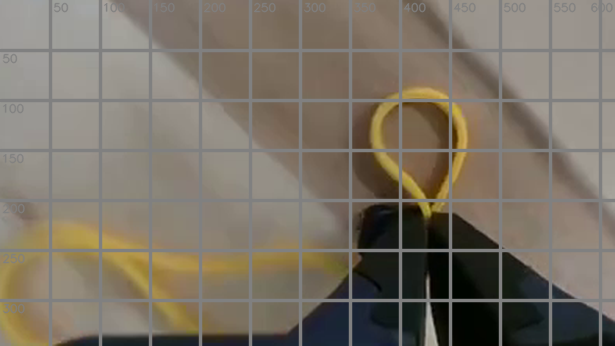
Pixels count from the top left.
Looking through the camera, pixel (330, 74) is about 91 millimeters away.
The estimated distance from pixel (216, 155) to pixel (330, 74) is 27 millimeters.
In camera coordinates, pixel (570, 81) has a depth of 86 millimeters.
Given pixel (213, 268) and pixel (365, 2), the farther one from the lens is pixel (213, 268).
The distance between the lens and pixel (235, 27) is 89 millimeters.
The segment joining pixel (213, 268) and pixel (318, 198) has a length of 27 millimeters.
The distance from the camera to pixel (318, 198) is 100 millimeters.
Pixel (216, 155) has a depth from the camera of 99 millimeters.
